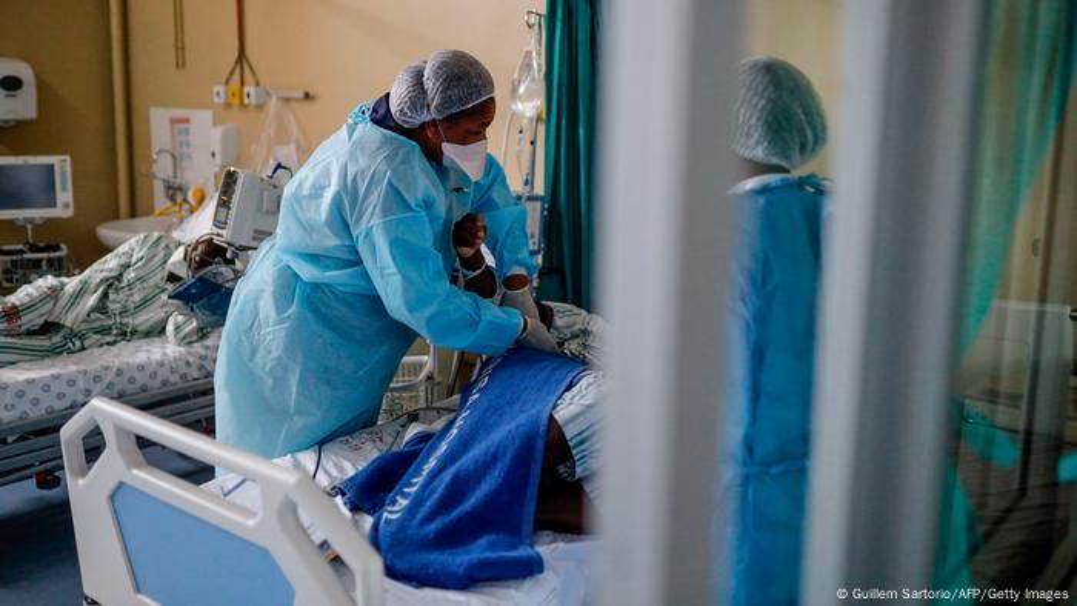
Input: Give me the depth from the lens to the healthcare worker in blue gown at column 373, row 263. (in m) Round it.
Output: about 3.84 m
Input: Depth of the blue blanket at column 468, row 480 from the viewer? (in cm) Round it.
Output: about 360 cm
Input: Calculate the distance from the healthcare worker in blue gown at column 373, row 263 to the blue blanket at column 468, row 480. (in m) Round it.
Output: about 0.64 m
